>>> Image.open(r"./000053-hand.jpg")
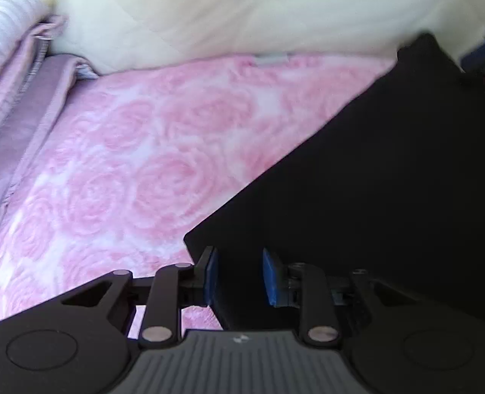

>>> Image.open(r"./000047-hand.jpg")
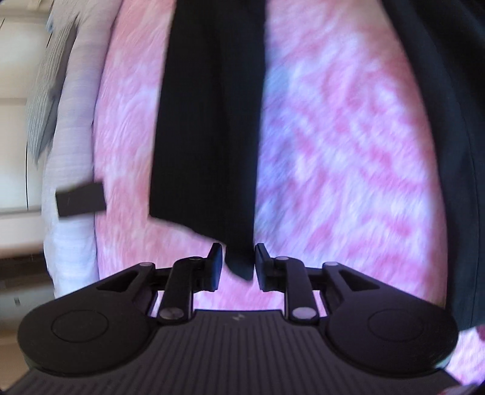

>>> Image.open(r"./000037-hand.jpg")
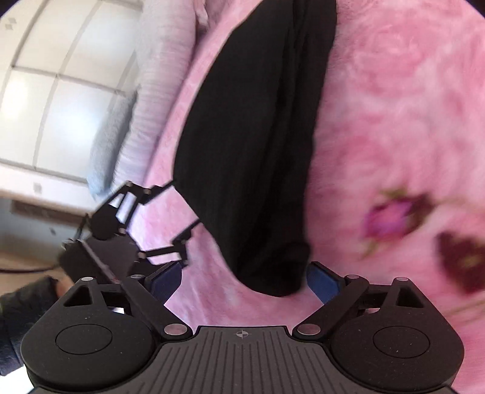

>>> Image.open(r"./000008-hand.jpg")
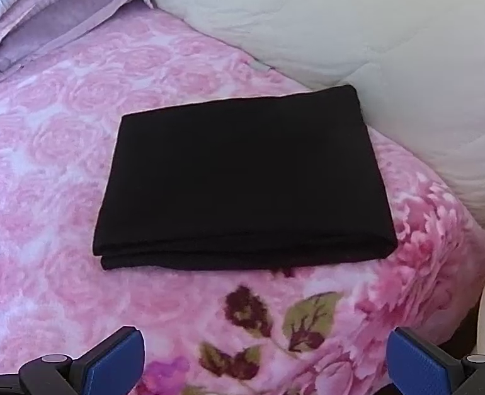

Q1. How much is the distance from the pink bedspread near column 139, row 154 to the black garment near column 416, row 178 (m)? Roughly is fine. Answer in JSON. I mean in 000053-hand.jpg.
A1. {"estimate_m": 0.29}

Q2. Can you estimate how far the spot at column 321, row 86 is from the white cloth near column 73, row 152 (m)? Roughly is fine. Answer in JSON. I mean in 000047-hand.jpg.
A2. {"estimate_m": 0.54}

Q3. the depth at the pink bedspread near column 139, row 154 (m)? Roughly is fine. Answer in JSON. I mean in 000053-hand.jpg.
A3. {"estimate_m": 0.32}

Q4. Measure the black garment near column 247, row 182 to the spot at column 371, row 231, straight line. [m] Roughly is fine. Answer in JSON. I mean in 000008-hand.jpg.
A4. {"estimate_m": 0.15}

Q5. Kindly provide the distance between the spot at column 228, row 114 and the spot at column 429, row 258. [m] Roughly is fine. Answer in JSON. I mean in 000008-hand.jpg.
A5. {"estimate_m": 0.32}

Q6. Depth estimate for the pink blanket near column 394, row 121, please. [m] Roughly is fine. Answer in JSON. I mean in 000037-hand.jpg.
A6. {"estimate_m": 0.12}

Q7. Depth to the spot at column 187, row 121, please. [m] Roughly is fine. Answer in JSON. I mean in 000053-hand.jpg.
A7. {"estimate_m": 0.32}

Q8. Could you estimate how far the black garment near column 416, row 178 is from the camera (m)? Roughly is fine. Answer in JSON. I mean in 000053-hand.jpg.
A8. {"estimate_m": 0.16}

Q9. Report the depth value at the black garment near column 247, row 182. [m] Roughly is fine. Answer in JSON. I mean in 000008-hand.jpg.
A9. {"estimate_m": 0.54}

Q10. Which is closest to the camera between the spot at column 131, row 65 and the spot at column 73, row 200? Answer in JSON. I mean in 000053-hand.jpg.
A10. {"estimate": "spot at column 73, row 200"}

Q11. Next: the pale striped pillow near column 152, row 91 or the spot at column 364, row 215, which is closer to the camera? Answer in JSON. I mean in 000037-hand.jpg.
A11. {"estimate": "spot at column 364, row 215"}

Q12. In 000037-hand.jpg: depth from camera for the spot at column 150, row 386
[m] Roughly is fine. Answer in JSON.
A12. {"estimate_m": 0.03}

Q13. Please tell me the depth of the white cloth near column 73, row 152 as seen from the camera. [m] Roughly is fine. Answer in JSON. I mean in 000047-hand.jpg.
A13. {"estimate_m": 0.42}

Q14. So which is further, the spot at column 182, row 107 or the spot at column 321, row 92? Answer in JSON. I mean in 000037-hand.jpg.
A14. {"estimate": "spot at column 182, row 107"}

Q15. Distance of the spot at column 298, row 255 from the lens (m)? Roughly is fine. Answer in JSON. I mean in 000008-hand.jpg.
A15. {"estimate_m": 0.50}

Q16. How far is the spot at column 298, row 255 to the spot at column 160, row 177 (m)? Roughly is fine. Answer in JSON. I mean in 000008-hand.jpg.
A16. {"estimate_m": 0.19}

